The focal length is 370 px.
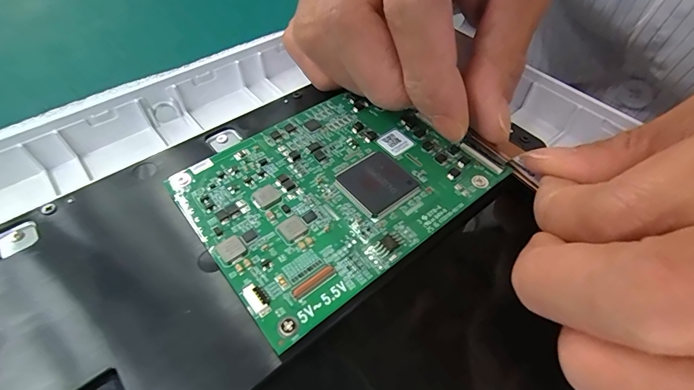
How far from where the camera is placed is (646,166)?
0.080 meters

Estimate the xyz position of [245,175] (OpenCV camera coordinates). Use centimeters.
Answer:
(-3.3, -0.6, 12.3)

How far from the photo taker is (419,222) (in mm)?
113

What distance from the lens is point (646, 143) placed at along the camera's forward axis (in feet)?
0.347

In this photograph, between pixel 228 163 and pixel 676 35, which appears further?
pixel 676 35

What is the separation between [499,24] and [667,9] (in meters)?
0.094

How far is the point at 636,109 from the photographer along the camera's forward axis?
23.4cm

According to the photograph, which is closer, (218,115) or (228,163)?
(228,163)

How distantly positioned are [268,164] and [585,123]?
121 millimetres

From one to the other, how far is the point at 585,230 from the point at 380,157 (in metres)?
0.064

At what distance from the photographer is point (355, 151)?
0.131 meters

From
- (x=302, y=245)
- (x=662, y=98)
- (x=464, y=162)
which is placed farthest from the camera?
(x=662, y=98)

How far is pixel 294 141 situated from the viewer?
0.438ft

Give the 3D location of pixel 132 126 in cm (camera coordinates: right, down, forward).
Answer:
(-8.5, -2.7, 14.8)

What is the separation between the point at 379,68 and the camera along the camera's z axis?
0.116 metres

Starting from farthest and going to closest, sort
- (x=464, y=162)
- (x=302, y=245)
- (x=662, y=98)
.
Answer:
(x=662, y=98) → (x=464, y=162) → (x=302, y=245)

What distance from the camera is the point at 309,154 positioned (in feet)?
0.424

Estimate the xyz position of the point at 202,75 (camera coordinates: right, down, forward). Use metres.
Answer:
(-0.060, -0.049, 0.154)

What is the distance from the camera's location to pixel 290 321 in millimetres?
94

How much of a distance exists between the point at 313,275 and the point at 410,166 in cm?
5.1

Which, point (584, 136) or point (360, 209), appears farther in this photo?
point (584, 136)

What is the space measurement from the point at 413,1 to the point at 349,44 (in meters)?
0.022

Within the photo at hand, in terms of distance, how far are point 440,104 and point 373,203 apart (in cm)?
3.7
